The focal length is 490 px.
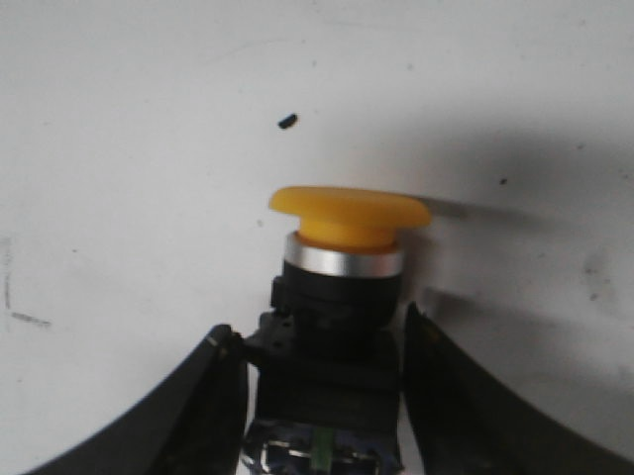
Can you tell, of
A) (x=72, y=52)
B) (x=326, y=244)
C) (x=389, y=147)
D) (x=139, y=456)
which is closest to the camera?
(x=139, y=456)

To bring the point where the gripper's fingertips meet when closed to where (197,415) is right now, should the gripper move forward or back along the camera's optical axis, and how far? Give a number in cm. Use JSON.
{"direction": "back", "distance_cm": 3.5}

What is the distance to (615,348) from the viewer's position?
4.86 inches

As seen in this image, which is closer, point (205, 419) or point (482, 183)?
point (205, 419)

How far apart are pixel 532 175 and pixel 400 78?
0.042 m

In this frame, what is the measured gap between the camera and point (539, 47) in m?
0.122

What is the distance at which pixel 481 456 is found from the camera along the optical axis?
69 millimetres

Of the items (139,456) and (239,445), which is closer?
(139,456)

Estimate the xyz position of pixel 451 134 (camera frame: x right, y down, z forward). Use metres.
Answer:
(0.036, -0.024, 0.129)

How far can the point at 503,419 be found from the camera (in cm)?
7.3

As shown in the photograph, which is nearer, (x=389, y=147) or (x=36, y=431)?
(x=389, y=147)

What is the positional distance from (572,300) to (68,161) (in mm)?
157

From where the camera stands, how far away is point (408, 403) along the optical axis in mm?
114

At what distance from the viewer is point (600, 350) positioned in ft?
0.408

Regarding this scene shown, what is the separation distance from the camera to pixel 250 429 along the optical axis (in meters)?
0.113

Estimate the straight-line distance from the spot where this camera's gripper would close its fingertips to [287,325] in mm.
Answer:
12

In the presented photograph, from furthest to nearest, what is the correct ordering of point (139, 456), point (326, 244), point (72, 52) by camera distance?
point (72, 52) → point (326, 244) → point (139, 456)

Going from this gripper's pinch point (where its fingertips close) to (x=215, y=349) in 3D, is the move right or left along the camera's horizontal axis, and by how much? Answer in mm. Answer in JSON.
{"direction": "left", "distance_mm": 23}

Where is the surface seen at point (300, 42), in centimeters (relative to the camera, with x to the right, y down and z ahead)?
(-0.4, -5.2, 13.8)

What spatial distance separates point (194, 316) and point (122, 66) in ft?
0.268

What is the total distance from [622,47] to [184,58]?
0.384ft

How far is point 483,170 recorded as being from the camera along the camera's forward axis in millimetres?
128

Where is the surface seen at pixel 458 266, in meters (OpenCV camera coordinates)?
(0.039, 0.011, 0.132)

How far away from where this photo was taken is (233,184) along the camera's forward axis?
0.485 feet

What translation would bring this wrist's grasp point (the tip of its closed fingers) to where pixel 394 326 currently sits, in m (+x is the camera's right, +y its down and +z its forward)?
(0.020, -0.004, 0.021)

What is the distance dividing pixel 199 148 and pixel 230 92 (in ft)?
0.064

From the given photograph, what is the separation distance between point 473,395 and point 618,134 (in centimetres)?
7.9
